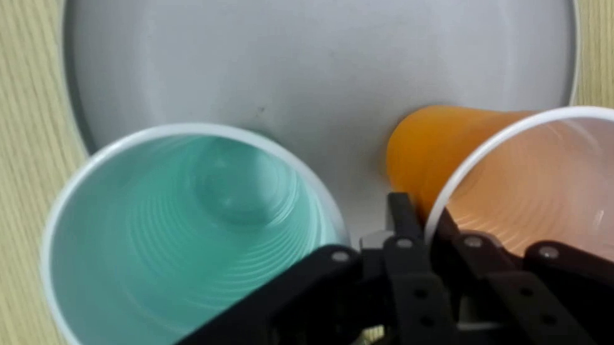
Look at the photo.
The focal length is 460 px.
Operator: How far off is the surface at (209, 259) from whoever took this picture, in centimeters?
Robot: 21.7 centimeters or so.
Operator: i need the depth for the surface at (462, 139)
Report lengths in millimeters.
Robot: 153 millimeters, roughly.
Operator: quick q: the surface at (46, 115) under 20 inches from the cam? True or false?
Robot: true
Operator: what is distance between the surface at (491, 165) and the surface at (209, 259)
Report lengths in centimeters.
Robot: Close to 15.4 centimeters.
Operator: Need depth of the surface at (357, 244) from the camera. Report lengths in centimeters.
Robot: Depth: 27.0 centimeters.
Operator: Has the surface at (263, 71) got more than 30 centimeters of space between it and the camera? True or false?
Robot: false
